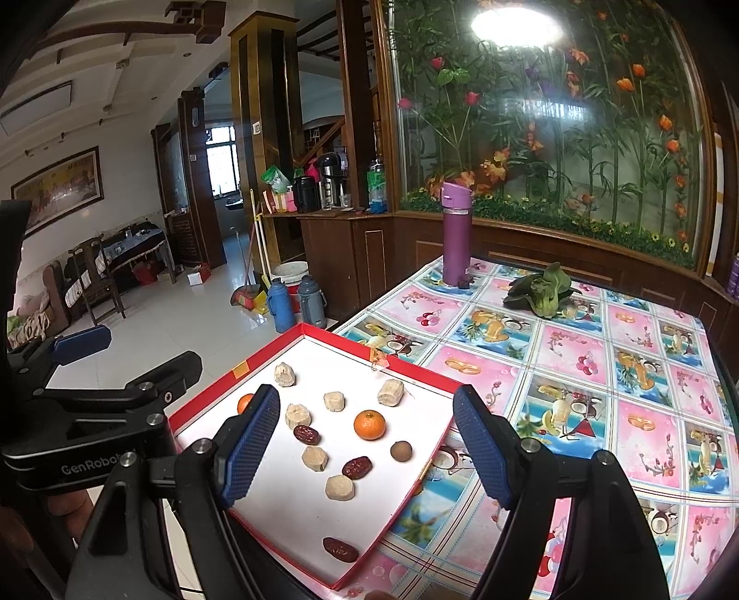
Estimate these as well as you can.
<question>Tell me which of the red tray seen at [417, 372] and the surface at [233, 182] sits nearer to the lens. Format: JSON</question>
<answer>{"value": "red tray seen at [417, 372]"}</answer>
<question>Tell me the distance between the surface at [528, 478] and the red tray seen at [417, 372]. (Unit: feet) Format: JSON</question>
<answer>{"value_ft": 0.9}</answer>
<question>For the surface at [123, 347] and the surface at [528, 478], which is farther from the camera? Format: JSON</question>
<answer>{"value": "surface at [123, 347]"}</answer>
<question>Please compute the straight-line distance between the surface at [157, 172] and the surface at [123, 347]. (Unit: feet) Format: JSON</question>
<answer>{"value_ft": 10.8}</answer>
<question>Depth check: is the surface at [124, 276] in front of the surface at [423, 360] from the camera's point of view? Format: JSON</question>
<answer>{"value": false}</answer>
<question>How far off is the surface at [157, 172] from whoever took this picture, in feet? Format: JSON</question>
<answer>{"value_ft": 10.9}</answer>
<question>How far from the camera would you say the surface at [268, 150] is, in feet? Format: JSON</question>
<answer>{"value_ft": 5.7}</answer>
